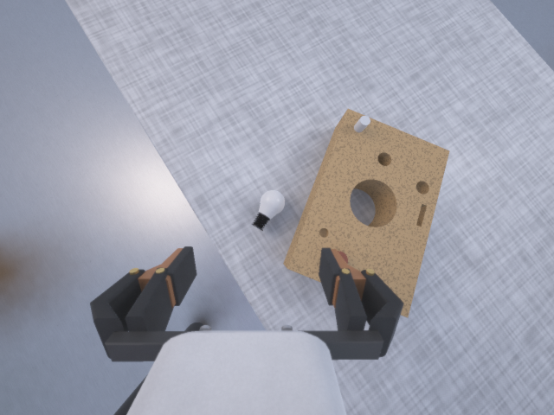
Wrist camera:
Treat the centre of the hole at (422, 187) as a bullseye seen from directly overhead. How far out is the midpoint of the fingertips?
Around 7.9 inches

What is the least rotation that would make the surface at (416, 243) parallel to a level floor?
Around 0 deg

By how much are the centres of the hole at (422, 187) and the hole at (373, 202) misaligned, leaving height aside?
Around 2.5 inches

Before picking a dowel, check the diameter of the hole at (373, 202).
Around 2.1 inches

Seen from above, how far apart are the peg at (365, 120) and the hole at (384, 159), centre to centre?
Around 1.9 inches

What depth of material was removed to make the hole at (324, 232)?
Around 0.2 inches

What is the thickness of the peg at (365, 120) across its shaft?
Around 0.5 inches

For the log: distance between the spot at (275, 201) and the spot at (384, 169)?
Around 5.2 inches

